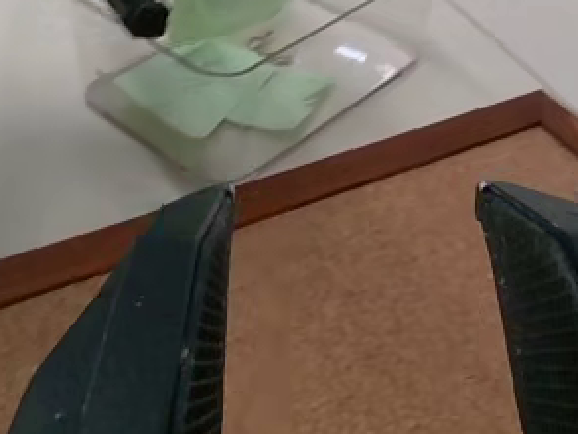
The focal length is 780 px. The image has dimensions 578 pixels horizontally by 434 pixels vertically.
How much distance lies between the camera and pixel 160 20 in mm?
254

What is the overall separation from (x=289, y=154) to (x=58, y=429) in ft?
0.843

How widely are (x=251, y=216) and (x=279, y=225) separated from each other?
0.034ft

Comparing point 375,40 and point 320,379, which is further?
point 375,40

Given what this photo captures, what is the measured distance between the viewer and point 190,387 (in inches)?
2.52

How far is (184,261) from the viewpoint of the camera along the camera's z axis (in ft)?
0.247

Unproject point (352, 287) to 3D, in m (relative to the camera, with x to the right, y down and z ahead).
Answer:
(0.021, 0.023, 0.258)

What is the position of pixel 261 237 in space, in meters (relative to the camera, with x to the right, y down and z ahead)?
(-0.009, 0.007, 0.271)

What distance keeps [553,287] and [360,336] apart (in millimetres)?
170

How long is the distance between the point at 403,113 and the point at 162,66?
0.109 metres

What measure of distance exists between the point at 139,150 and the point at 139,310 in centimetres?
24.5

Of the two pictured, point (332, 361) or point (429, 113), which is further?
point (429, 113)

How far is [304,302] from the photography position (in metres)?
0.252

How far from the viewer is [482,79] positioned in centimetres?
36.3

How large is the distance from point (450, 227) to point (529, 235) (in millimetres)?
201

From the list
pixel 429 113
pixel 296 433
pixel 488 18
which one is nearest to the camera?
pixel 296 433

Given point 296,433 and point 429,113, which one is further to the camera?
point 429,113

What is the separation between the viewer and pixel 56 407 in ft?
0.210

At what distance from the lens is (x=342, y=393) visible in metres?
0.229

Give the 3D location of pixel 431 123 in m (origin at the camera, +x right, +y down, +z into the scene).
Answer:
(0.062, -0.041, 0.336)

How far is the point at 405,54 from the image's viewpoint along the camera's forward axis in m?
0.374

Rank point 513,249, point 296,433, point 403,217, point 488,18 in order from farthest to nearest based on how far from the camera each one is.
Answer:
point 488,18
point 403,217
point 296,433
point 513,249

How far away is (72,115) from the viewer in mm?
321
